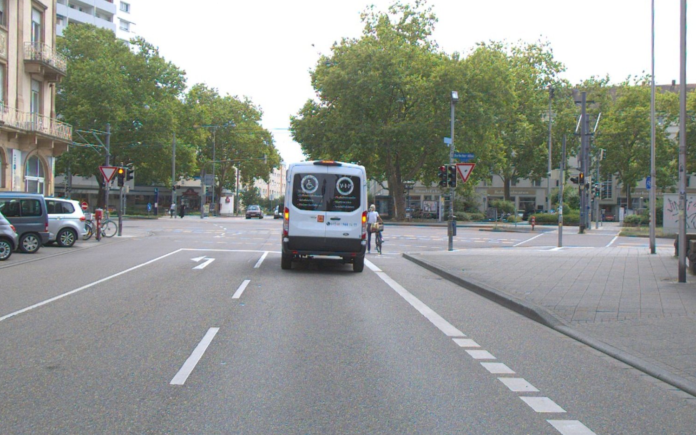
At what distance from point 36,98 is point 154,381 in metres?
39.0

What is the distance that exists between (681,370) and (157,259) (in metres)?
17.5

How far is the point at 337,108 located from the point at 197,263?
55717 mm

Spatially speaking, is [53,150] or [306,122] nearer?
[53,150]

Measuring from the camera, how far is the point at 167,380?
21.3 ft

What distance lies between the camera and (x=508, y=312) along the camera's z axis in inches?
457

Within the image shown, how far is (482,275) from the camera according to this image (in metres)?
16.4

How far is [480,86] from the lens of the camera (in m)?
70.3

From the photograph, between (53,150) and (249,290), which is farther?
(53,150)

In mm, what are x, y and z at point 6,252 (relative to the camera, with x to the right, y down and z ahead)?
(-9264, 899, 20561)

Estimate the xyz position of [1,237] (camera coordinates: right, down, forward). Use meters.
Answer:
(-9.42, 0.51, 20.56)

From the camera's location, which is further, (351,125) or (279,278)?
(351,125)

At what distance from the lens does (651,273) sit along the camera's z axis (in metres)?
15.7

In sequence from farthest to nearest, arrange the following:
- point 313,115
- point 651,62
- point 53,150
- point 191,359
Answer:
point 313,115 > point 53,150 > point 651,62 > point 191,359

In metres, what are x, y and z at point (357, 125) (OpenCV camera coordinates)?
(0.88, -8.27, 70.40)

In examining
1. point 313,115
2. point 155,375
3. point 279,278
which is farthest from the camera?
point 313,115

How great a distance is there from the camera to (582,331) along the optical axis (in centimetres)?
959

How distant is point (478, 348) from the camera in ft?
27.2

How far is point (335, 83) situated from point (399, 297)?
192ft

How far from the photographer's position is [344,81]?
69.6 metres

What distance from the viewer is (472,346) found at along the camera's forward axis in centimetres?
843

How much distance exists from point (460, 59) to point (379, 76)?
300 inches

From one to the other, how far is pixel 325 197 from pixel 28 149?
26.1m
